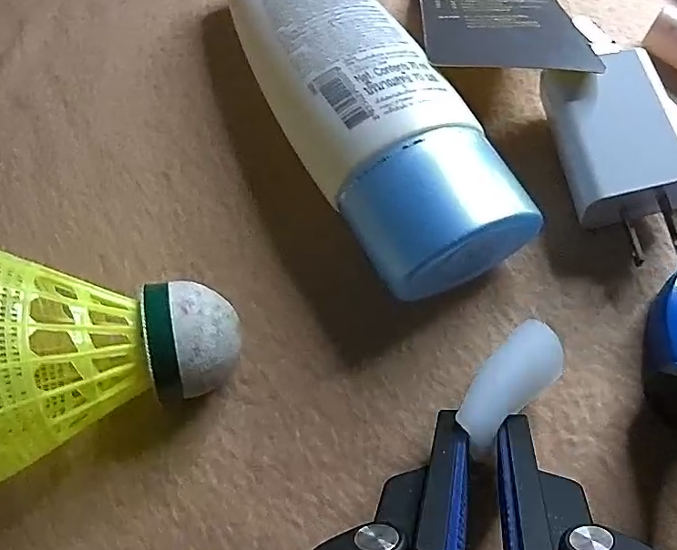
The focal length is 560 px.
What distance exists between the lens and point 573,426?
0.410 feet

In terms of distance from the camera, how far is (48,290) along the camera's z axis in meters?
0.111

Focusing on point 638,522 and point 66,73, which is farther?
point 66,73

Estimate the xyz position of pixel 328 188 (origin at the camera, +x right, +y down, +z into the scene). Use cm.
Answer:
(-0.3, -2.1, 13.7)

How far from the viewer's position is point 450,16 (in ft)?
0.546

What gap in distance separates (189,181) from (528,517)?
0.129m

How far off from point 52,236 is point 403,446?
11.9 centimetres

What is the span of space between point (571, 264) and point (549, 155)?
0.123ft

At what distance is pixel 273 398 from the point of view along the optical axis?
13.3cm

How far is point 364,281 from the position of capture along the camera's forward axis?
0.145 meters

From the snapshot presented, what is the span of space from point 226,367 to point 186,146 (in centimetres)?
7.6

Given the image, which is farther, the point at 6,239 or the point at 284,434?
the point at 6,239

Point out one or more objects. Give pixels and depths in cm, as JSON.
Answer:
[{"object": "small translucent white cap", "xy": [513, 380], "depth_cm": 10.8}, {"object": "brown felt table", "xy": [24, 97], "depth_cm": 18.3}]

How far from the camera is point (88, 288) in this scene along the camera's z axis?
0.118 meters

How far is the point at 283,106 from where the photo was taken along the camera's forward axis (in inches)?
5.82

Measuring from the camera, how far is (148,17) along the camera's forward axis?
196 millimetres

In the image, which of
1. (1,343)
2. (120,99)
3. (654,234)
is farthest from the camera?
(120,99)

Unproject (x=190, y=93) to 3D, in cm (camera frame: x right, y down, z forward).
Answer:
(-5.1, -5.9, 17.6)
